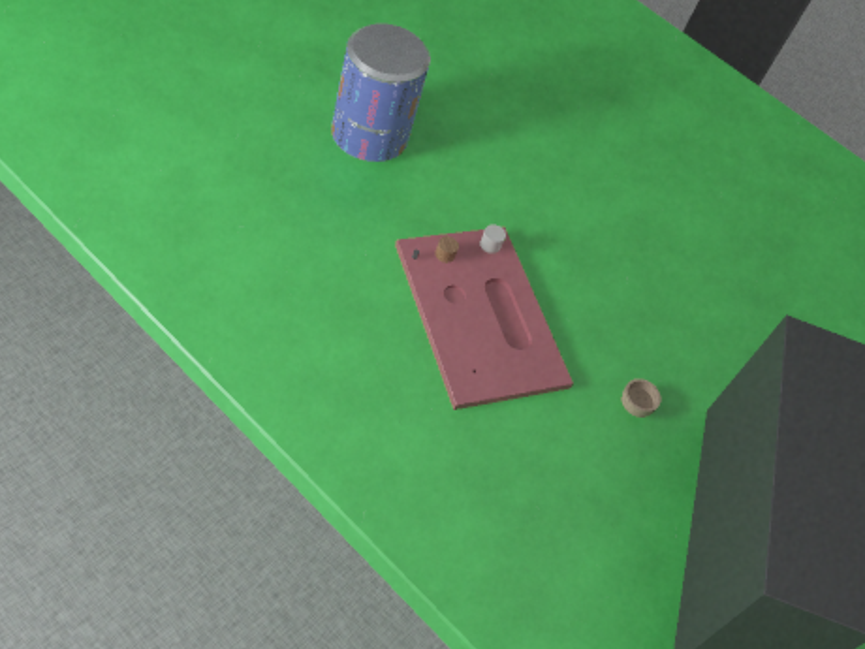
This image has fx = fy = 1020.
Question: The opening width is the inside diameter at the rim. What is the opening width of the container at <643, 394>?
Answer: approx. 0.026 meters

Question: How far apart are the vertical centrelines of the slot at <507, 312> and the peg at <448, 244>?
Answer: approx. 0.076 meters

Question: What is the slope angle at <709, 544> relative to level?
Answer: approx. 90°

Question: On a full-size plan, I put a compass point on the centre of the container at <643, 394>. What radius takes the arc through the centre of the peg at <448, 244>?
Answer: approx. 0.205 meters

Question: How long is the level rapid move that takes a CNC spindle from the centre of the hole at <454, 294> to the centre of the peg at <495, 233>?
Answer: approx. 0.068 meters

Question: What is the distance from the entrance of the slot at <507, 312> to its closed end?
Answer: approx. 0.006 meters

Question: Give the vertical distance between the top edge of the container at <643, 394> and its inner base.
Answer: approx. 0.010 meters

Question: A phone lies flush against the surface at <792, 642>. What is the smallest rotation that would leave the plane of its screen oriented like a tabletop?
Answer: approx. 90°

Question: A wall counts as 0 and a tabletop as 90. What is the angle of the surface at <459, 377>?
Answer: approx. 89°

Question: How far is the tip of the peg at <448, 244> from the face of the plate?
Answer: approx. 0.014 meters

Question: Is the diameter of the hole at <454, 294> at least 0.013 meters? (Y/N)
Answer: Y

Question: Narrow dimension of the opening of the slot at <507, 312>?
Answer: approx. 0.024 meters

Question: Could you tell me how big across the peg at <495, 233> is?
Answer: approx. 0.019 meters

